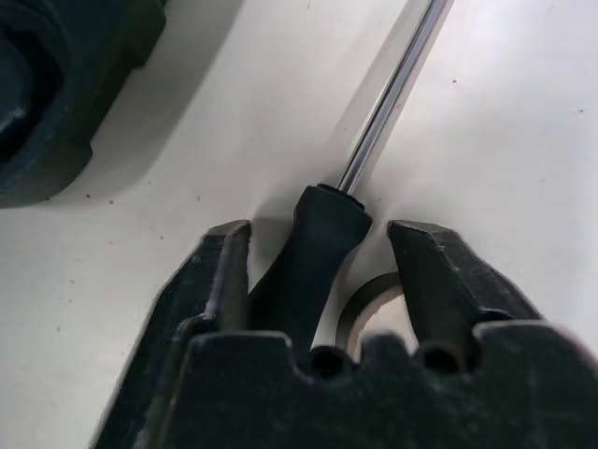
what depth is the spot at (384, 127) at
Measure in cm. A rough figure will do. Its depth is about 11 cm.
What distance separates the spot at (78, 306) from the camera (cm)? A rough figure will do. 11 cm.
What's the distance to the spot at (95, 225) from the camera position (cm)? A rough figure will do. Maybe 11 cm.
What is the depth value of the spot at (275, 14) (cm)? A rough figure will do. It's roughly 11 cm from the lens.
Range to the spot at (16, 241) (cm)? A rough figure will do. It's roughly 11 cm from the lens.
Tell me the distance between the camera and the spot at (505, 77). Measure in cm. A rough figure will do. It's 11 cm away.
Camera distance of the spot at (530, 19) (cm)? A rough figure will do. The depth is 11 cm.
